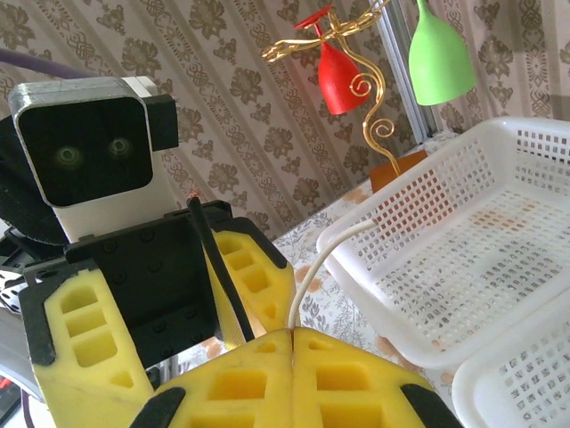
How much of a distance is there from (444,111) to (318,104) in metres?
0.278

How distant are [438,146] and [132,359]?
0.743 m

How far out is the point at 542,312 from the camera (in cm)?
28.0

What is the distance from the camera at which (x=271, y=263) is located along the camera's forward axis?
142mm

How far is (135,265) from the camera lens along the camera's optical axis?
0.503 feet

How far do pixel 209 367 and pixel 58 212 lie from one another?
111 mm

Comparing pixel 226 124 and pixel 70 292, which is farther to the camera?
pixel 226 124

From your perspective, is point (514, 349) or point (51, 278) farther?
point (514, 349)

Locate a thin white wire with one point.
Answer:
[313, 268]

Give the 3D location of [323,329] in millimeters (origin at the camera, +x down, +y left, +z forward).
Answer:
(170, -53, 510)

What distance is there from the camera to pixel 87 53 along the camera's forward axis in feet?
1.928

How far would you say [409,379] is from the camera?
0.213ft

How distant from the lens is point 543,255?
0.424 meters

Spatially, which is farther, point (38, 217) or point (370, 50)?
point (370, 50)

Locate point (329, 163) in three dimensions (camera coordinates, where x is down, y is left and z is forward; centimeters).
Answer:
(-11.6, -9.6, 80.5)

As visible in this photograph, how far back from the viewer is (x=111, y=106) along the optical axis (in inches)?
5.01

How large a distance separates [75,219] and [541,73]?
61.5 cm

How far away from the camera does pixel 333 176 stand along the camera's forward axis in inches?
32.41
